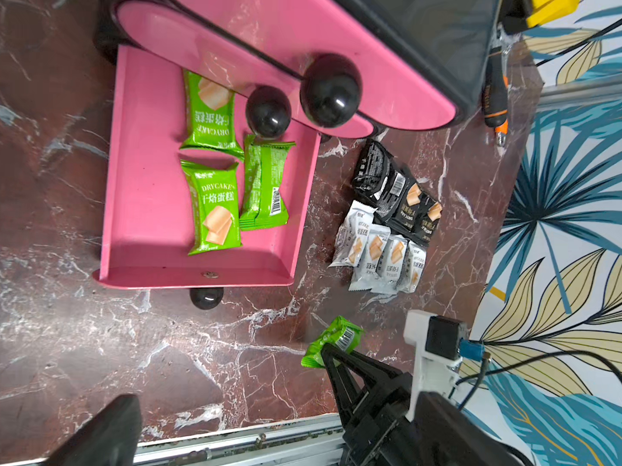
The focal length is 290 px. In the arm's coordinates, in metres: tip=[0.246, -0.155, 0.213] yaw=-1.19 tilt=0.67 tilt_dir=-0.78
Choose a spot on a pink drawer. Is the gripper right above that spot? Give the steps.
Pink drawer: at (145, 198)
Where the gripper would land: (144, 262)
Gap right in the picture ≈ 0.004 m
Gap up in the picture ≈ 0.051 m
Picture right, in the arm's axes = (cos(yaw), sin(yaw)) = (cos(-1.19), sin(-1.19)) = (0.372, -0.928)
Picture up, in the arm's axes = (-sin(yaw), cos(yaw)) = (0.928, 0.372)
Move = gap right · picture right + gap up · picture up = 0.004 · (0.372, -0.928) + 0.051 · (0.928, 0.372) = (0.049, 0.015) m
Target = tip + move = (0.246, -0.155) + (0.049, 0.015) = (0.295, -0.140) m
Length of the move = √(0.049² + 0.015²) = 0.051 m
Lined up (within 0.02 m)? 0.051 ≥ 0.02, so no
